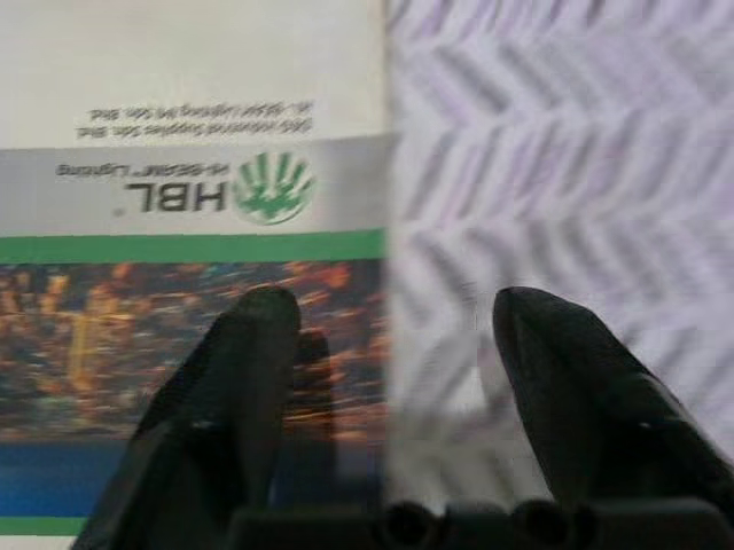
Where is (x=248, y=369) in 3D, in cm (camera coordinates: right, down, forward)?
(-1.7, 1.4, 6.8)

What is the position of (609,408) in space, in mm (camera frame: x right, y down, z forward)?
(32, 18, 61)

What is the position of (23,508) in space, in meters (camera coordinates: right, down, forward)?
(-0.090, 0.062, 0.121)

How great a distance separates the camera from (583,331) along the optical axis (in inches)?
2.91

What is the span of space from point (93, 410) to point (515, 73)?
171 millimetres

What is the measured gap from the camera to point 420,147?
0.153 m

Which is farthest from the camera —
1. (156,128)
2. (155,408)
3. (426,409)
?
(156,128)

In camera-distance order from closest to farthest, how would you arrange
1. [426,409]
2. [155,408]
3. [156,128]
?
[155,408], [426,409], [156,128]

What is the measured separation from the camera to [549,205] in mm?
148

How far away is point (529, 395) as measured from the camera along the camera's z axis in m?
0.086

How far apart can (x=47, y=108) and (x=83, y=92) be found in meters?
0.012

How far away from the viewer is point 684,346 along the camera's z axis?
14.0 cm

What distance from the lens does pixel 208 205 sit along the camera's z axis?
14.2cm

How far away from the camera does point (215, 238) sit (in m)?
0.139

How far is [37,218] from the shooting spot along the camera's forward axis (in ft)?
0.464

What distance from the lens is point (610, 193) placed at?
0.150 metres

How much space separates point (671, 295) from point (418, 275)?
81mm

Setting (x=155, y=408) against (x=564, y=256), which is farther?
(x=564, y=256)

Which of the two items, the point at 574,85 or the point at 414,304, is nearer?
the point at 414,304

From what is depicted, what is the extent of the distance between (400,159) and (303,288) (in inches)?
2.10

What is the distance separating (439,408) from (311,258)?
2.24 inches

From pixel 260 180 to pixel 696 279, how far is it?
0.141 meters
